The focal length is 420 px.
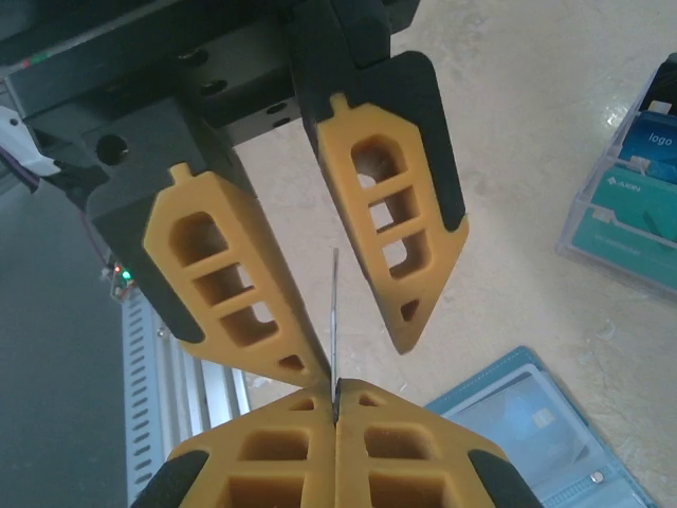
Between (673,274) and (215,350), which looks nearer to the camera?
(215,350)

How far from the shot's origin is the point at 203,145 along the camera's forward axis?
0.088m

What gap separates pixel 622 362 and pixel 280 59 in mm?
274

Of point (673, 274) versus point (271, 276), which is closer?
point (271, 276)

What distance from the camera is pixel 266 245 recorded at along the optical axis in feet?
0.313

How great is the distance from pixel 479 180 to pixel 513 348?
0.472 ft

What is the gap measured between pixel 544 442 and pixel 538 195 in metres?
0.180

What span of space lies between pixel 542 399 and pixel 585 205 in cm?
12.9

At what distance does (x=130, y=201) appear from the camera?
0.082 metres

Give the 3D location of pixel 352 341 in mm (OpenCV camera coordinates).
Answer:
(13, 72, 333)

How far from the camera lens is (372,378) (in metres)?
0.313

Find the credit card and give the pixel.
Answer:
(334, 307)

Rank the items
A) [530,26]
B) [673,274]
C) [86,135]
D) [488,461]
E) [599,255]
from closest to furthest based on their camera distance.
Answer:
[488,461] → [86,135] → [673,274] → [599,255] → [530,26]

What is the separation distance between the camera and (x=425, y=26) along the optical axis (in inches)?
18.43

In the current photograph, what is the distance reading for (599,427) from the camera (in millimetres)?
247

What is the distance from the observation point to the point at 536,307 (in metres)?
0.290

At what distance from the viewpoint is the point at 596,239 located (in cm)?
27.8

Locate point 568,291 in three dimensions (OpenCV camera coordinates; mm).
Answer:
(161, 28, 287)
